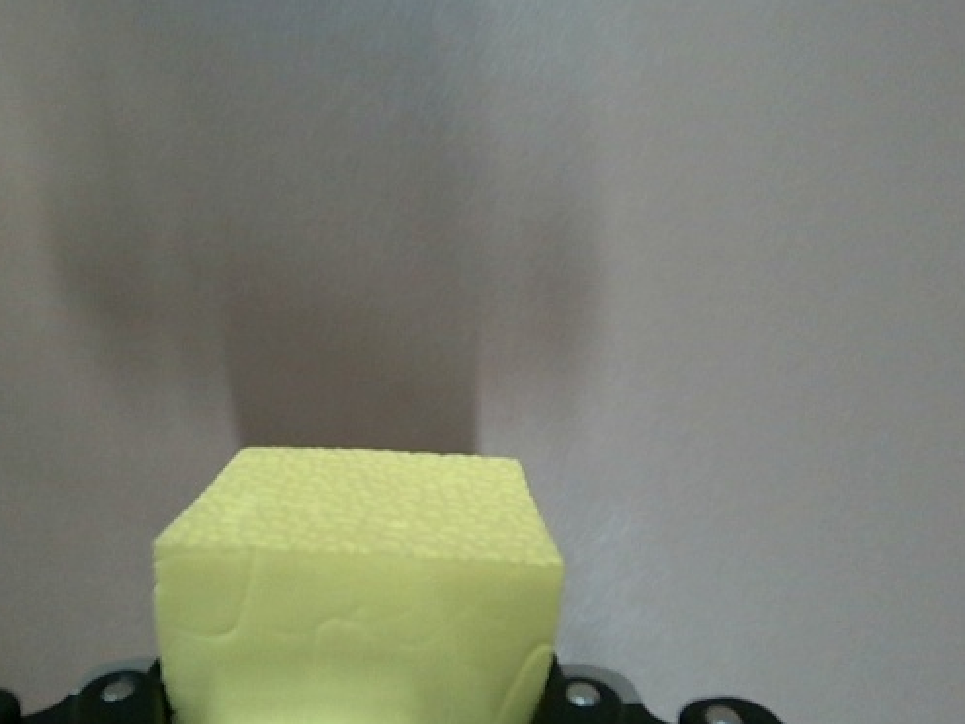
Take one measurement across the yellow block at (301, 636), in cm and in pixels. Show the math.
Real span ~ 5.9 cm
Endpoints: (159, 636), (553, 636)
Span in the image = 553 - 159 = 394 px
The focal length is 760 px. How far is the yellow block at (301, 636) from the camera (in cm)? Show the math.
Depth = focal length * real span / span in the image = 760 * 5.9 / 394 = 11.4 cm
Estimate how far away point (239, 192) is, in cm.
20.3
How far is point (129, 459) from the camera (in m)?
0.22
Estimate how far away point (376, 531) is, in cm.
11.9
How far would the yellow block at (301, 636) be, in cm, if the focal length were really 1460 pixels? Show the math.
Depth = focal length * real span / span in the image = 1460 * 5.9 / 394 = 21.9 cm
